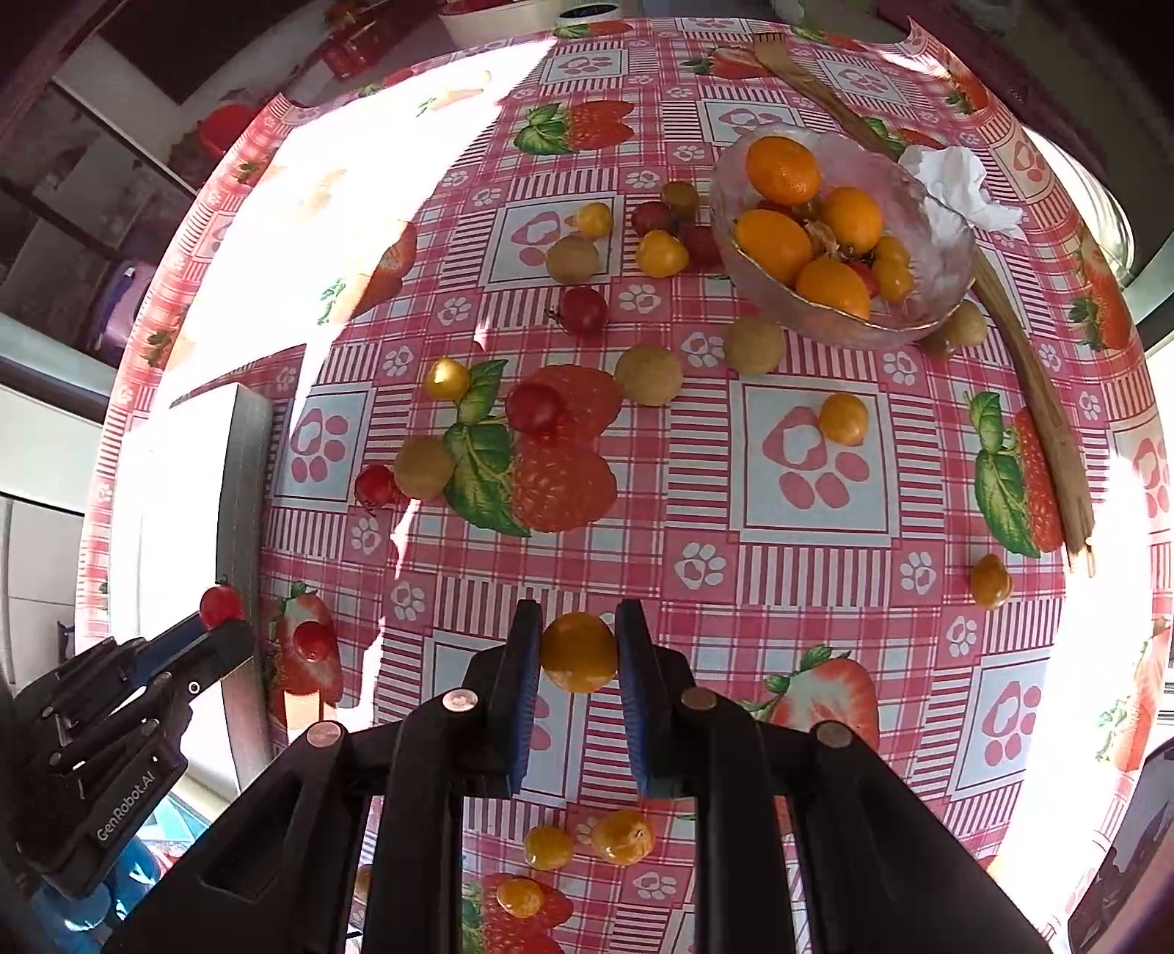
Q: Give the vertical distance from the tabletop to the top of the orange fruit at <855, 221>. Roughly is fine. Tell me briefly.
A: It reaches 3 centimetres.
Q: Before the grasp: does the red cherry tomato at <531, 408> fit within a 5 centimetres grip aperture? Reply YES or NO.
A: YES.
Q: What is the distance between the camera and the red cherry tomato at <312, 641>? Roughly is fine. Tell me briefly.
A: Its depth is about 19 centimetres.
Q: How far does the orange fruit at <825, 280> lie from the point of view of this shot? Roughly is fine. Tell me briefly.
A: The depth is 15 centimetres.
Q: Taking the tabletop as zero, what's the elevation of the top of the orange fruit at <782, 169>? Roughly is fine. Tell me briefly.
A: It reaches 5 centimetres.
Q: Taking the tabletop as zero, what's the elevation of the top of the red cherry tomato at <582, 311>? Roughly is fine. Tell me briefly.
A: It reaches 2 centimetres.
